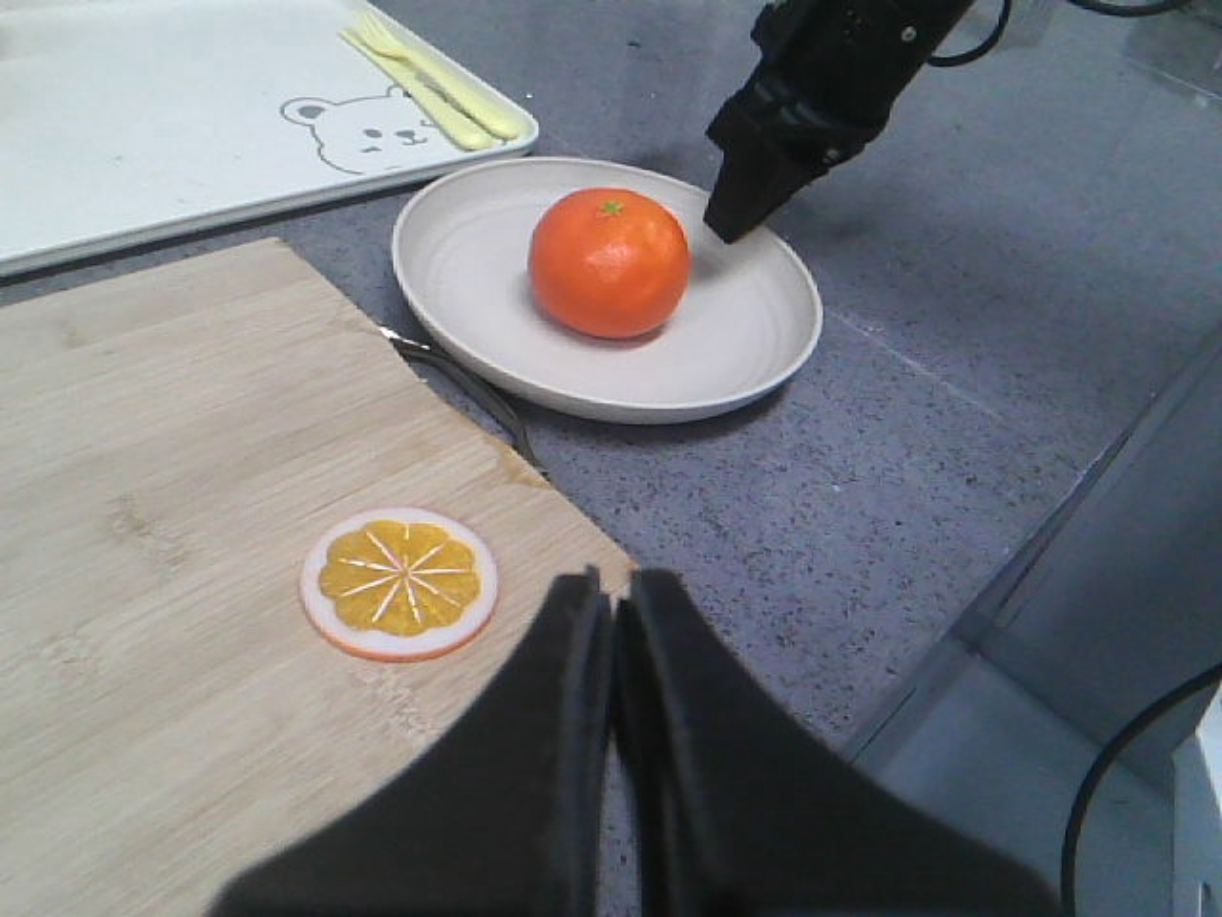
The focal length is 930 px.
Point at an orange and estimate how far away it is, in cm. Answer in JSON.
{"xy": [608, 249], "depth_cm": 39.3}
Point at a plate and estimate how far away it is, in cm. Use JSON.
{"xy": [745, 325], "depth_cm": 45.7}
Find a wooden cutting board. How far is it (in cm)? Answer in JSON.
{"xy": [205, 409], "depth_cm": 32.9}
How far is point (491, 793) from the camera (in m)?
0.070
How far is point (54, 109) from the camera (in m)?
0.486
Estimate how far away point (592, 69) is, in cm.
67.7
